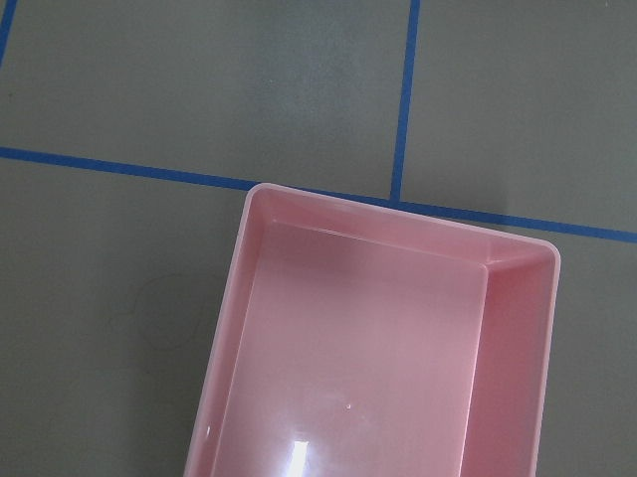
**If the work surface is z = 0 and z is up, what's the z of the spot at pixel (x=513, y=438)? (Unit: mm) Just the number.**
76

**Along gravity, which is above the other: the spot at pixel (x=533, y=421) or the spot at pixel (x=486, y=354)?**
spot at pixel (x=533, y=421)

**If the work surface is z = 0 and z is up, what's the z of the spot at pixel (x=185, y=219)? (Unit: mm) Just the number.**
0

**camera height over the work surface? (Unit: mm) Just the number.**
443

